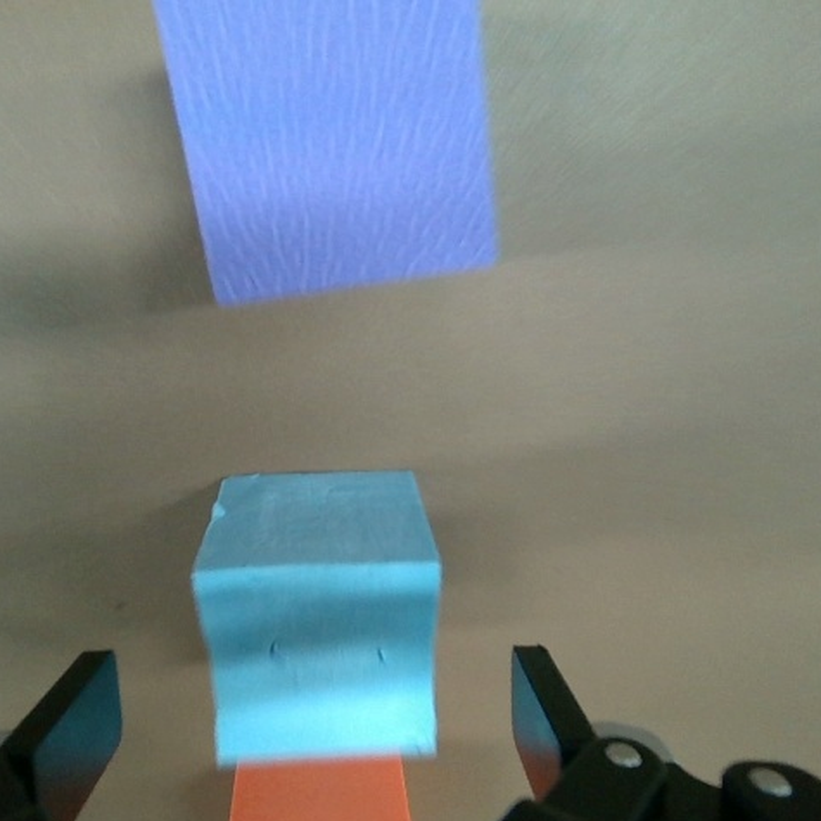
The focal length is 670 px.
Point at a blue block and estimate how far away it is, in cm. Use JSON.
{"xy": [318, 612], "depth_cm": 15.6}
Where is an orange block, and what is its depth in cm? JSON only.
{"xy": [318, 801], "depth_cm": 23.3}
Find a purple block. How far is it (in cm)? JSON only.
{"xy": [330, 146], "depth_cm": 11.9}
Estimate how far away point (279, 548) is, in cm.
16.2
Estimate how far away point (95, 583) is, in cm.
21.8
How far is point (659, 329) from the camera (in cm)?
19.8
